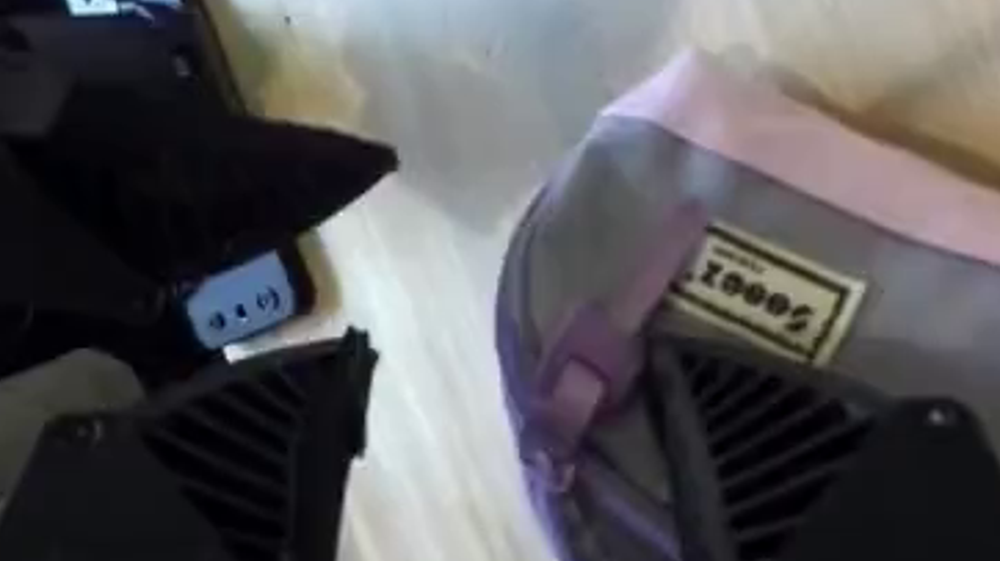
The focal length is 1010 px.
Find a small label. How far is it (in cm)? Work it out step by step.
Location: (752, 288)
Edge pixels: (692, 263), (847, 329)
Apparent size = sqrt((847 - 692)^2 + (329 - 263)^2) = 168 px
Physical size: about 3.5 cm
Distance = focal length * physical size / apparent size = 1010 * 3.5 / 168 = 21.0 cm
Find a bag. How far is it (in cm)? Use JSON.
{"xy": [727, 222], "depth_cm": 22.1}
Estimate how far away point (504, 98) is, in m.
0.303
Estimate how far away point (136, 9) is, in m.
0.373
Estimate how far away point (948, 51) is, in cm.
22.3
